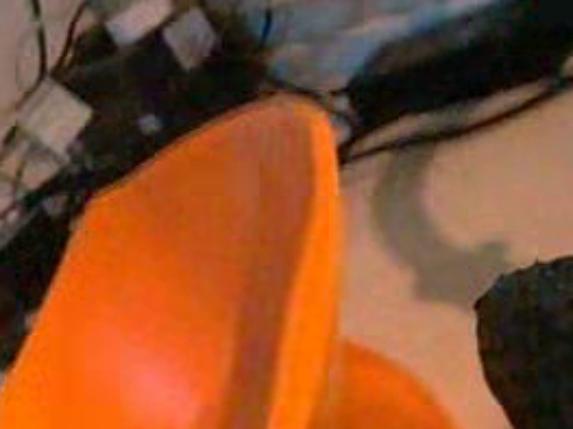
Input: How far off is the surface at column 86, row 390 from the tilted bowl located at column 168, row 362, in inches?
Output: 1.3 inches
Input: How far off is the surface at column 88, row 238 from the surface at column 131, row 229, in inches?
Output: 0.8 inches
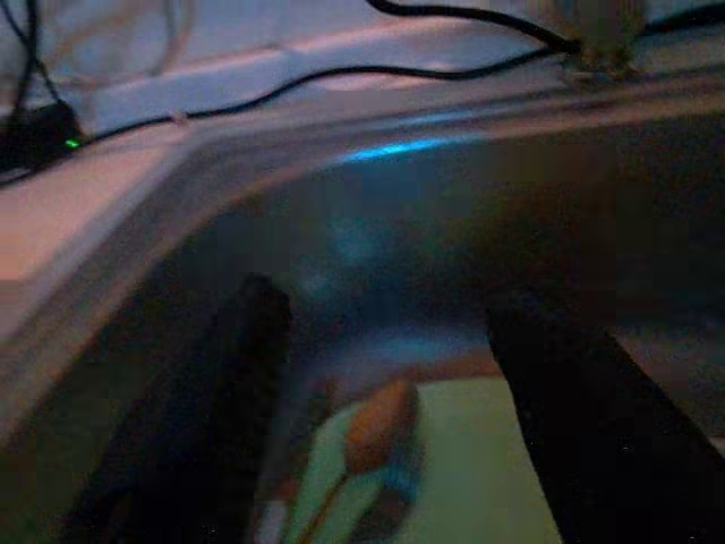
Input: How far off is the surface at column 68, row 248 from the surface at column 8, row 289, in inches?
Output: 1.3 inches
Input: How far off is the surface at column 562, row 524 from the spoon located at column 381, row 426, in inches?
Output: 9.0 inches
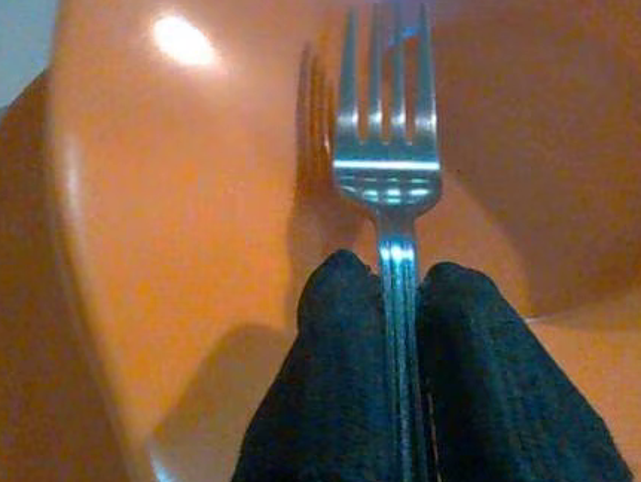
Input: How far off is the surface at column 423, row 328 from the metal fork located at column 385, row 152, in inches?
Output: 2.2 inches
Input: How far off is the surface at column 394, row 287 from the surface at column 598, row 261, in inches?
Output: 3.0 inches
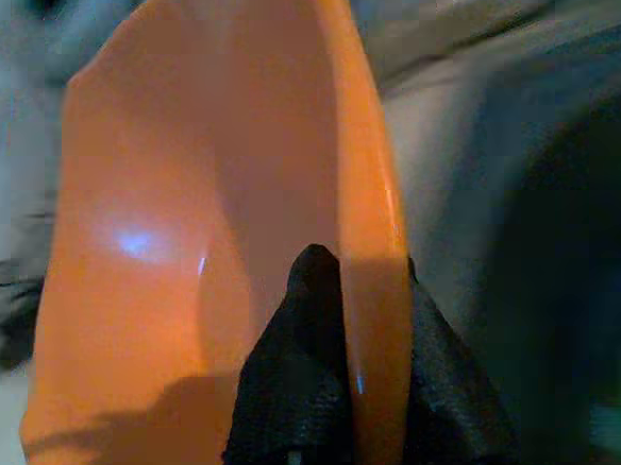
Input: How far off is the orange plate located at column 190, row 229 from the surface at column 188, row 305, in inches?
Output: 1.4 inches
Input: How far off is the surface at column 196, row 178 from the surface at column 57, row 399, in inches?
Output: 4.5 inches
